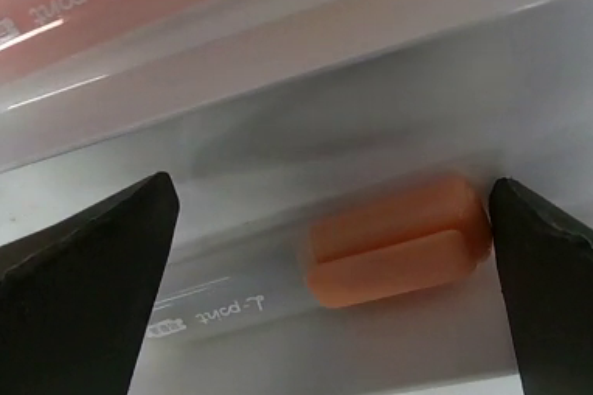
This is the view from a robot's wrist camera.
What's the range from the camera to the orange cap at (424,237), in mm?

140 millimeters

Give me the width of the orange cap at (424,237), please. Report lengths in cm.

2.3 centimeters

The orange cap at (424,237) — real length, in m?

0.045 meters

